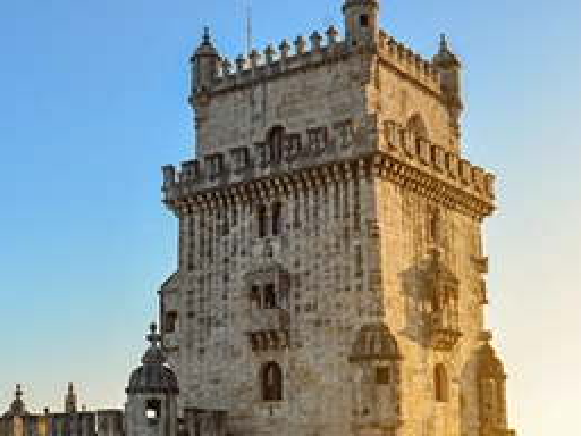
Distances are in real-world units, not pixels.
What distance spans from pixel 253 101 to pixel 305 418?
12780 mm

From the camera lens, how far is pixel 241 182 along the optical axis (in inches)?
1490

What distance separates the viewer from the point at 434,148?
39293 mm

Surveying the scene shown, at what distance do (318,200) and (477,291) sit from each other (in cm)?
930

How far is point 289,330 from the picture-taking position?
35.5 metres

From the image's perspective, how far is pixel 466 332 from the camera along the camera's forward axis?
39997mm

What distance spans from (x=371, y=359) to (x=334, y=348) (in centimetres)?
175

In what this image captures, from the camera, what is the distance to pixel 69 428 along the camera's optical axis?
35942 millimetres

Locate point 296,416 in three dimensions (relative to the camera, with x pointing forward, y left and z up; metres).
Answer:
(34.82, -0.20, -6.97)

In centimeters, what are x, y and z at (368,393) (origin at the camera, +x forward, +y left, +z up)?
(3295, -259, -582)

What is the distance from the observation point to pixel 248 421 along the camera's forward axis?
117ft

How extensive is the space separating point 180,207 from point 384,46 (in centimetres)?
996

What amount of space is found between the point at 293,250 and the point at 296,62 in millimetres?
7426

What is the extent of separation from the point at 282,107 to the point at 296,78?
47.9 inches

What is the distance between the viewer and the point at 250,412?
35839mm

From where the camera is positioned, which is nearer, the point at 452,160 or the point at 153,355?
the point at 153,355

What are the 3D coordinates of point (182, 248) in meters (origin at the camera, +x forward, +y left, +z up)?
(39.42, 4.26, -1.21)

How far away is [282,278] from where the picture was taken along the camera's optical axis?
36090mm

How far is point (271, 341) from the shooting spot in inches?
1406
